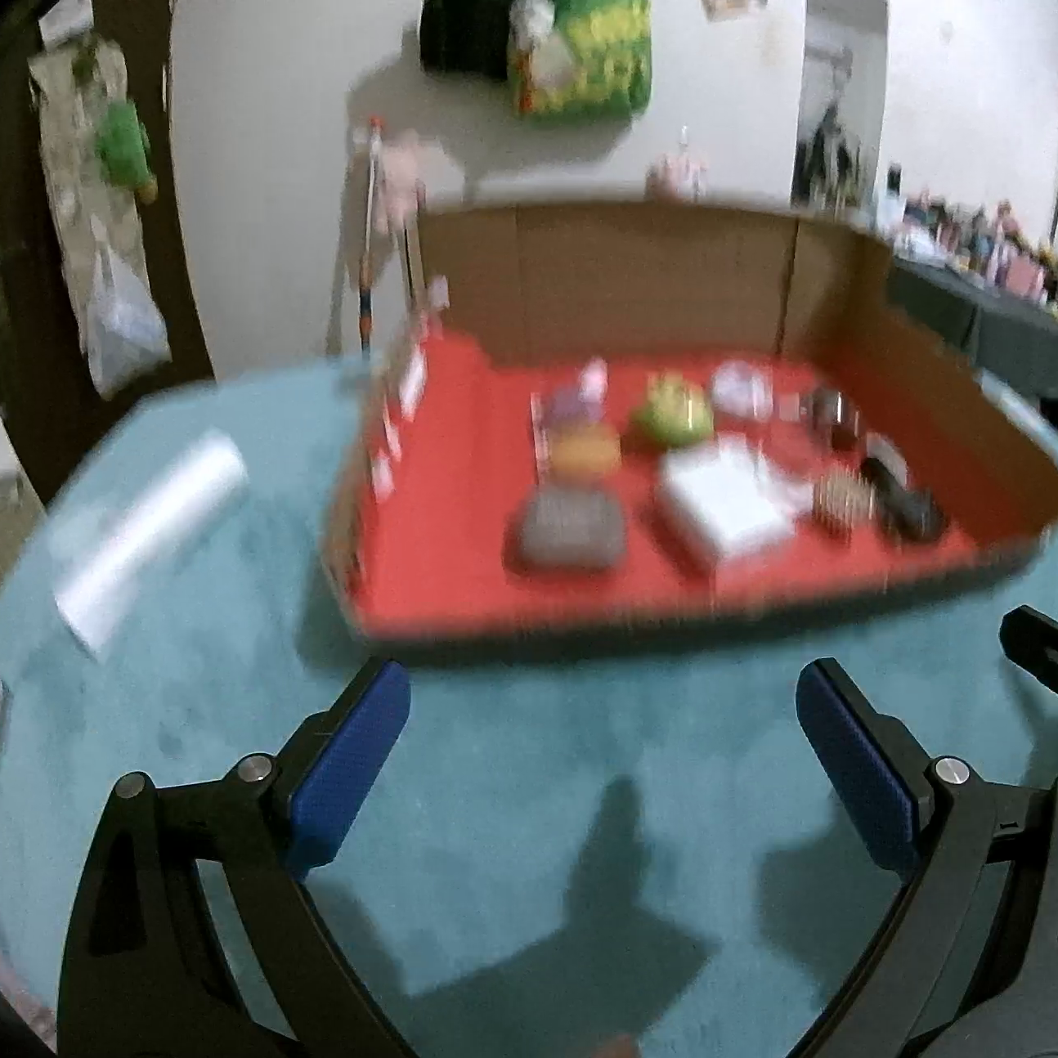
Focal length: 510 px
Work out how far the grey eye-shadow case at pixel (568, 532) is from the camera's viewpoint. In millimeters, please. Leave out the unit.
213
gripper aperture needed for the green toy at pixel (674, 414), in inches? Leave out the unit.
1.7
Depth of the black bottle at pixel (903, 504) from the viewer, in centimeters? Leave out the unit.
23.6
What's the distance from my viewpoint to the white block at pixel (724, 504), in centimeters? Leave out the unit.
21.9
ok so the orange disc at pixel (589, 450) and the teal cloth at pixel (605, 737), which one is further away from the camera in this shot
orange disc
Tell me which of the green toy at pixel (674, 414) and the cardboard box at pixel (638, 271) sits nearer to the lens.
green toy
